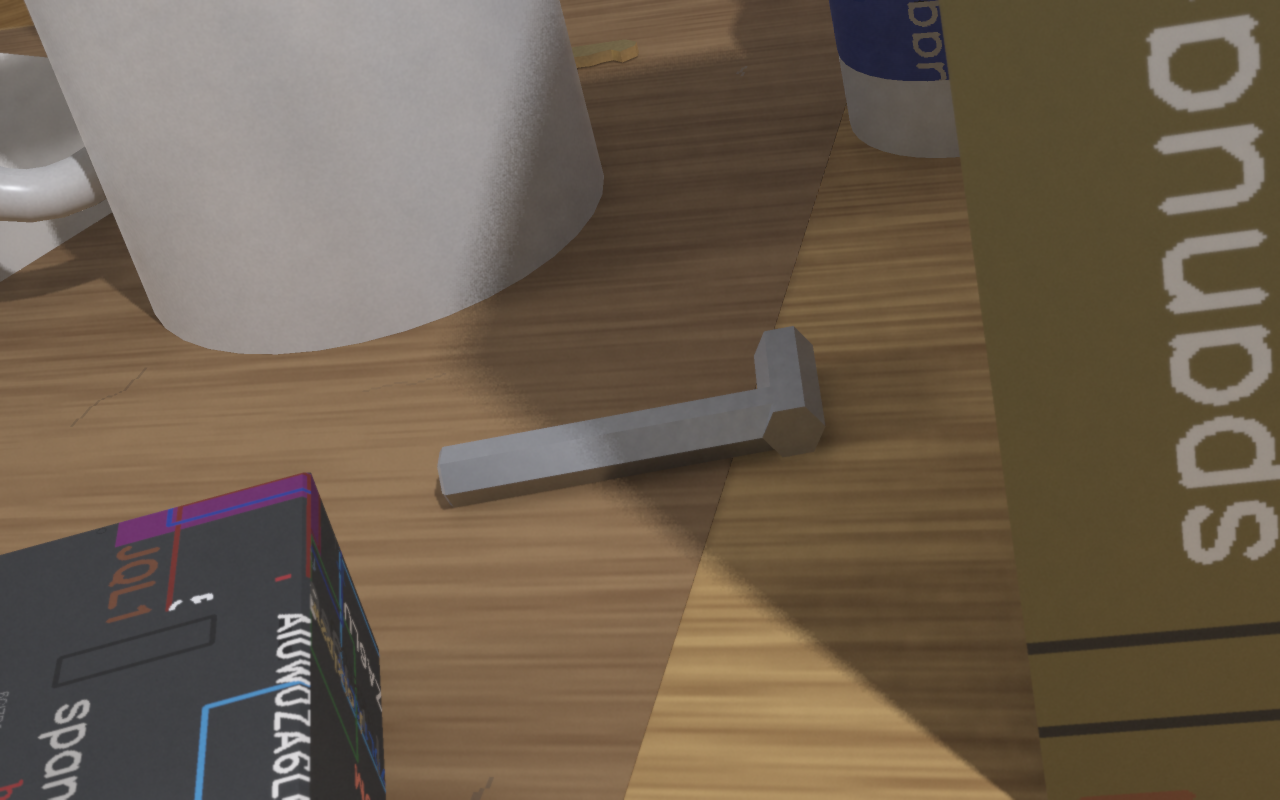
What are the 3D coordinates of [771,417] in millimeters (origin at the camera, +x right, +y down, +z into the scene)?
(18, 2, 251)

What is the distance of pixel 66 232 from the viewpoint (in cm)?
37.8

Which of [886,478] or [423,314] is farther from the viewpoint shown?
[423,314]

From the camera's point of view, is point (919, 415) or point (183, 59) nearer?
point (919, 415)

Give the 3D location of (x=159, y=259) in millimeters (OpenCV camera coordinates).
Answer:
(-84, -25, 315)

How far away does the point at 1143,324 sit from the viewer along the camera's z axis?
0.153m

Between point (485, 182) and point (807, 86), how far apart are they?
0.085 metres

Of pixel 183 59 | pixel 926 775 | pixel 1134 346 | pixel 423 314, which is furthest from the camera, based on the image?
pixel 423 314

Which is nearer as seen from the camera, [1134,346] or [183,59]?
[1134,346]

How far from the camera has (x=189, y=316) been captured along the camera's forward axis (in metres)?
0.320

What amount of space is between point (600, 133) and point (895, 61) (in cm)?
7.2

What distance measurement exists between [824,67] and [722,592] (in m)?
0.166

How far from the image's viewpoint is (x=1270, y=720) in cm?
17.6

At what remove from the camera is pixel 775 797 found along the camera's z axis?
0.656 feet

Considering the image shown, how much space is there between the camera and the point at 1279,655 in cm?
17.1

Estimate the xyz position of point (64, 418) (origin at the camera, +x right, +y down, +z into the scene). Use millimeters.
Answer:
(-99, 3, 311)

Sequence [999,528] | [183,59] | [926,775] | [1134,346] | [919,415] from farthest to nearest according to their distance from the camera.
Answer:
[183,59] → [919,415] → [999,528] → [926,775] → [1134,346]

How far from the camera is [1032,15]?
0.140 meters

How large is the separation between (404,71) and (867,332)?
0.280 feet

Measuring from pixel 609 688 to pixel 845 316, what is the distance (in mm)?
87

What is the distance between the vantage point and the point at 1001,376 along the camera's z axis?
158 mm

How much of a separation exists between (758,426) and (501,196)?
80 millimetres

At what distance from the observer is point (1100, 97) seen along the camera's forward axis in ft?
0.468
